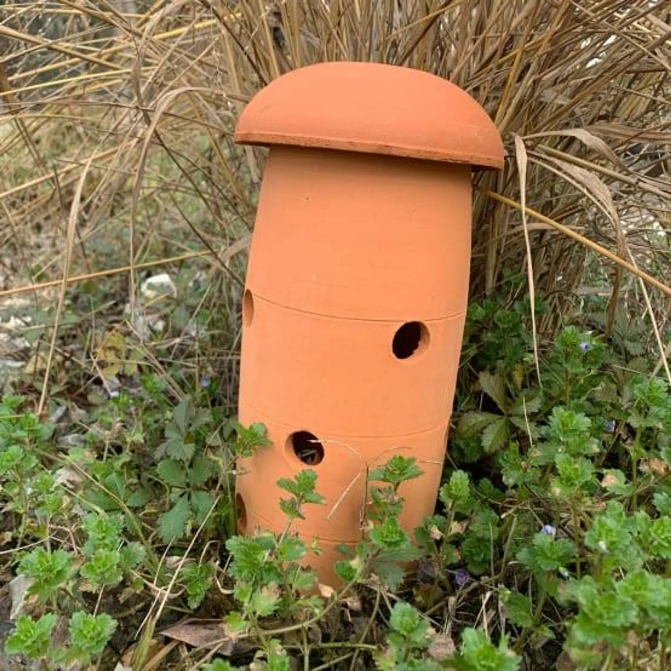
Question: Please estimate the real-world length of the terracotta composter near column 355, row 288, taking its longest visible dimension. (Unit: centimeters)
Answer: around 32.9 cm

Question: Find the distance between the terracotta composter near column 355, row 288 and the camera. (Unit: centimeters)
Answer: around 72.5 cm

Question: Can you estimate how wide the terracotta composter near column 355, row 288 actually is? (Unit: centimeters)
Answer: around 13.8 cm

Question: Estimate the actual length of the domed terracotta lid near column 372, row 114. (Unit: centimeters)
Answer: around 15.1 cm

